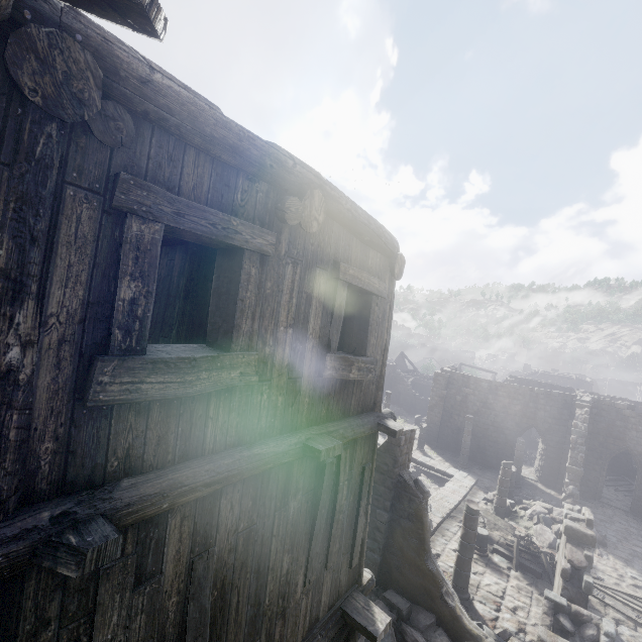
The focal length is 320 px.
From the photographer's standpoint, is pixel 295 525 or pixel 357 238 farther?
pixel 357 238

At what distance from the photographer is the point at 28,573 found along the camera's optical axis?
1.82 m

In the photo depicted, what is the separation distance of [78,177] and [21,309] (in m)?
0.82

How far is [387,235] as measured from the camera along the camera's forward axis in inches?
191

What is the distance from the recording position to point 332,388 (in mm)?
4164

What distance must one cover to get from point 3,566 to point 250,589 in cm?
231

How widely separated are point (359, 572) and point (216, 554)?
3505mm

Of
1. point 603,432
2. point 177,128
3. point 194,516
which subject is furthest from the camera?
point 603,432

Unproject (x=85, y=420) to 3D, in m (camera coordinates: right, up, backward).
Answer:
(-1.47, -0.62, -2.02)

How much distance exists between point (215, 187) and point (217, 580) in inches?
134

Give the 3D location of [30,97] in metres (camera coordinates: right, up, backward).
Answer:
(-1.49, 1.15, -1.66)

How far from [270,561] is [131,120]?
411cm

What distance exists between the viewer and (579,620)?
320 inches

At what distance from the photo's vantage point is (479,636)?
889 centimetres

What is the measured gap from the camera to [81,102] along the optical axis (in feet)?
5.97

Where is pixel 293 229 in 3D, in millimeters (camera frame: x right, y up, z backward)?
(-283, 937, -3309)

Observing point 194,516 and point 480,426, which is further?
point 480,426

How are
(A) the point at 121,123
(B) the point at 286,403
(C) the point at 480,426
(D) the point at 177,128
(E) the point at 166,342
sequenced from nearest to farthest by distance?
(A) the point at 121,123, (D) the point at 177,128, (B) the point at 286,403, (E) the point at 166,342, (C) the point at 480,426

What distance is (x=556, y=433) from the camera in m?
23.8

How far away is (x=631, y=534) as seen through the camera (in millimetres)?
18476

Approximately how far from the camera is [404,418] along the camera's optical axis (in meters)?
36.2

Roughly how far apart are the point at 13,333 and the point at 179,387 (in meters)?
1.00

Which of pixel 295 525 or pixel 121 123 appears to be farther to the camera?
pixel 295 525
